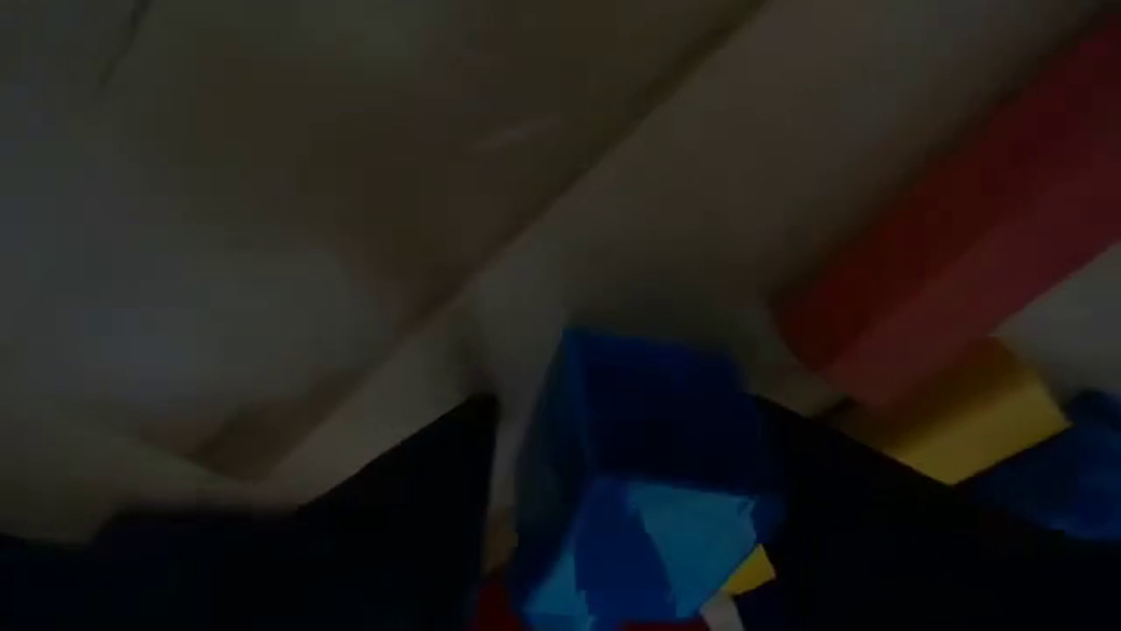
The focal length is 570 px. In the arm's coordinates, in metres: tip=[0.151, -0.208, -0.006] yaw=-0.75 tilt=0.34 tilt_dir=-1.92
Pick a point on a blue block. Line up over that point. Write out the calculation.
Blue block: pixel (648, 437)
Going straight down, the gripper lands at: (616, 419)
Offset right in the image ≈ -0.001 m
Offset up in the image ≈ 0.020 m, after correcting for the viewing angle (in raw pixels, the point is below the landing spot)
Image right, in the arm's axes = (cos(yaw), sin(yaw)) = (cos(-0.75), sin(-0.75)) = (0.732, -0.682)
Image up, in the arm's axes = (-sin(yaw), cos(yaw)) = (0.682, 0.732)
Move = offset right * image right + offset up * image up = -0.001 * (0.732, -0.682) + 0.020 * (0.682, 0.732) = (0.013, 0.015) m
Target = tip + move = (0.151, -0.208) + (0.013, 0.015) = (0.164, -0.193) m
Distance to move = sqrt(0.013^2 + 0.015^2) = 0.01985 m
Lined up before moving (within 0.02 m)? 0.01985 < 0.02, so yes
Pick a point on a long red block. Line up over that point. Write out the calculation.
Long red block: pixel (957, 263)
Going straight down, the gripper lands at: (616, 419)
Offset right in the image ≈ 0.043 m
Offset up in the image ≈ 0.040 m
Image right, in the arm's axes = (cos(yaw), sin(yaw)) = (cos(-0.75), sin(-0.75)) = (0.732, -0.682)
Image up, in the arm's axes = (-sin(yaw), cos(yaw)) = (0.682, 0.732)
Move = offset right * image right + offset up * image up = 0.043 * (0.732, -0.682) + 0.040 * (0.682, 0.732) = (0.059, 0.000) m
Target = tip + move = (0.151, -0.208) + (0.059, 0.000) = (0.210, -0.208) m
Distance to move = sqrt(0.059^2 + 0.000^2) = 0.059 m
Lined up before moving (within 0.02 m)? 0.059 >= 0.02, so no
